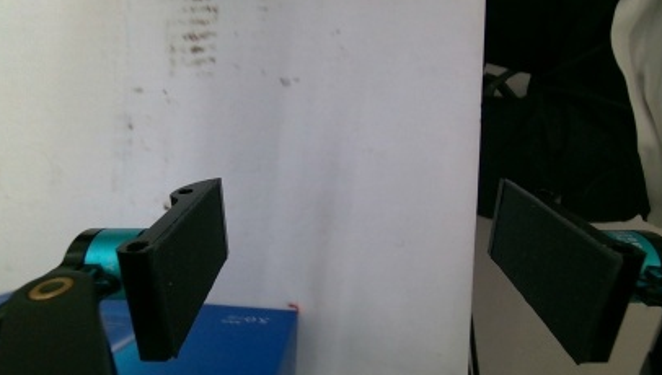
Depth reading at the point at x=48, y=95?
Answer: ~0.297 m.
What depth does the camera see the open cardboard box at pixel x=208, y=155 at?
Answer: No open cardboard box visible.
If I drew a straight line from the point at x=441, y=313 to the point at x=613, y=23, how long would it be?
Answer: ~0.344 m.
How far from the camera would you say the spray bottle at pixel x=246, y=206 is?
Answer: Not in this picture.
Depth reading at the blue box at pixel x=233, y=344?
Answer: ~0.230 m.
